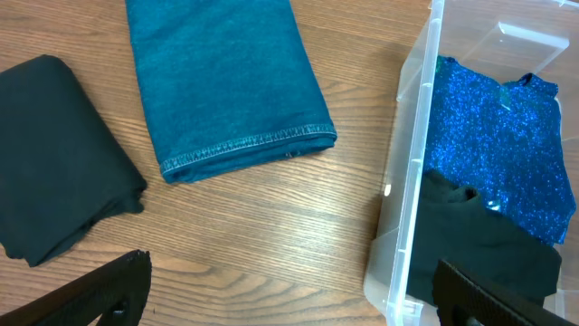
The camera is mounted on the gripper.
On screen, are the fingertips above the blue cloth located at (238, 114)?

no

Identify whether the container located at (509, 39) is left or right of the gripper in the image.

right

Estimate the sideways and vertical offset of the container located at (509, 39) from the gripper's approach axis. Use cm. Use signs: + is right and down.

27.3, -5.2

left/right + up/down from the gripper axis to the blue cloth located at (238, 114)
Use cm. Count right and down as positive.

-6.1, 2.7

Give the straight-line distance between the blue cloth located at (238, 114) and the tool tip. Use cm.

27.1

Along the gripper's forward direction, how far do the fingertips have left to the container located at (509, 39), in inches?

12.7

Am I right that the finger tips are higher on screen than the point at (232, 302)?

yes

